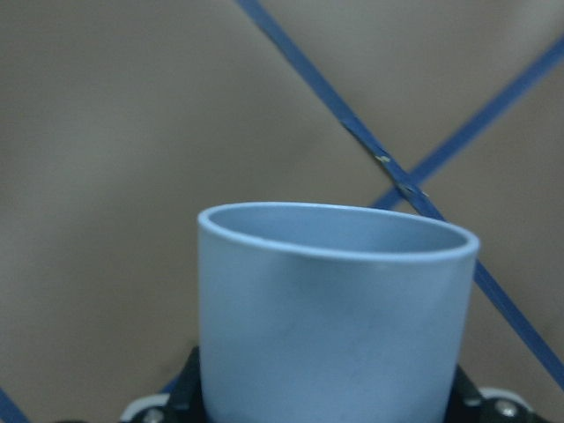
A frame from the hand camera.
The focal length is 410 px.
Question: Camera-to-cup at <336, 308> range (centimetres)? A rough figure will do. Format: JSON
Answer: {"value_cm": 10}

Question: What depth does the camera see the surface at <48, 85> at (centimetres)? A rough figure will do. Format: JSON
Answer: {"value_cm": 22}

Question: Can you tell me whether the surface at <19, 112> or the surface at <277, 383> is closer to the camera? Format: JSON
Answer: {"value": "surface at <277, 383>"}

Question: What distance is there between the cup at <336, 308> and the surface at <48, 85> (centimetres)? A rough figure will do. Format: JSON
Answer: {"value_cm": 20}

Question: Quick one: depth of the surface at <179, 170> (centimetres)? A rough figure will do. Format: JSON
Answer: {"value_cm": 22}

